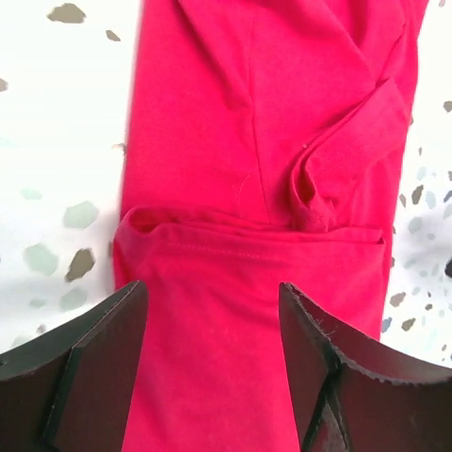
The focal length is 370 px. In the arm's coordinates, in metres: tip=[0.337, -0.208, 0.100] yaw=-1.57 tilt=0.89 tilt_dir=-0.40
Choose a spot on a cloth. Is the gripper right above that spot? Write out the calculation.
Cloth: pixel (273, 105)
Where the gripper would land: (161, 265)
Offset right in the image ≈ 0.078 m
Offset up in the image ≈ 0.103 m
Image right, in the arm's axes = (cos(yaw), sin(yaw)) = (cos(-1.57), sin(-1.57)) = (0.001, -1.000)
Image up, in the arm's axes = (-sin(yaw), cos(yaw)) = (1.000, 0.001)
Move = offset right × image right + offset up × image up = 0.078 × (0.001, -1.000) + 0.103 × (1.000, 0.001) = (0.103, -0.078) m
Goal = tip + move = (0.337, -0.208) + (0.103, -0.078) = (0.440, -0.286) m
Length of the move = √(0.103² + (-0.078)²) = 0.129 m
Lined up (within 0.02 m)? 0.129 ≥ 0.02, so no
